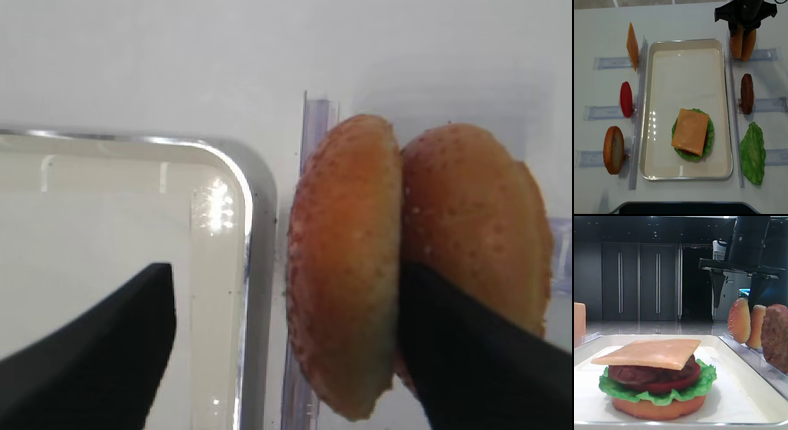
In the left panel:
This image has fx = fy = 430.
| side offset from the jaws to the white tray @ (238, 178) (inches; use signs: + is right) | -0.8 |
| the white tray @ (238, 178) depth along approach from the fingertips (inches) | 2.9 |
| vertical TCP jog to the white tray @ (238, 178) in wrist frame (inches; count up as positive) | 0.3 |
